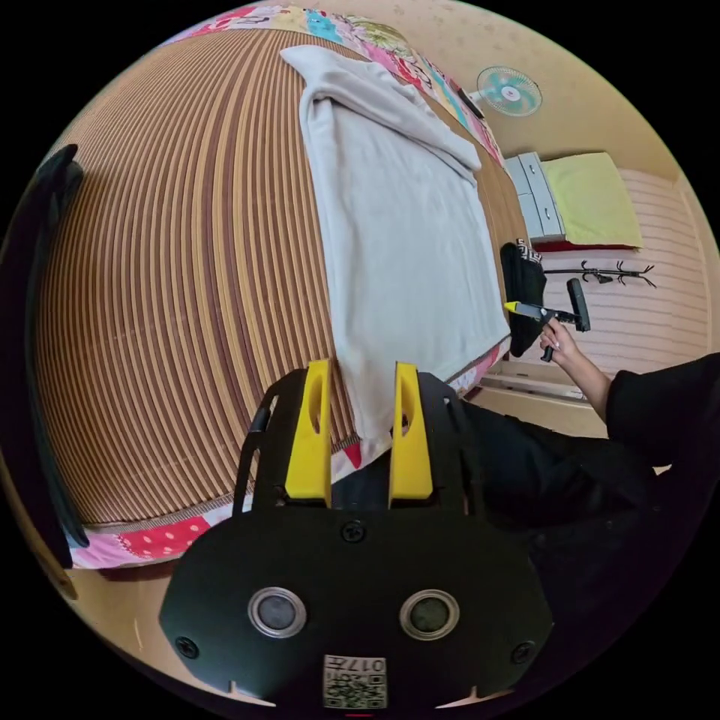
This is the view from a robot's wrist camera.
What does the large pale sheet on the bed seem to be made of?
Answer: Soft fabric
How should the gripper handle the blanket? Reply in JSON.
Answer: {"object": "blanket", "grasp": "pinch an edge or corner", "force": "gentle", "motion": "lift and move slowly to avoid bunching"}
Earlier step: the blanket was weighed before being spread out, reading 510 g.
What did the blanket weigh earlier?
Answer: 510 g
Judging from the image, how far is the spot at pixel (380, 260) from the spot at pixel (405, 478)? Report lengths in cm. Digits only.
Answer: 18.0
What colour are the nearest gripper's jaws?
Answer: Yellow
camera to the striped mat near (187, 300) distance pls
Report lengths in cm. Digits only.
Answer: 9.7
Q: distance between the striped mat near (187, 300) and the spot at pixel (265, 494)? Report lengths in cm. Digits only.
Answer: 11.7
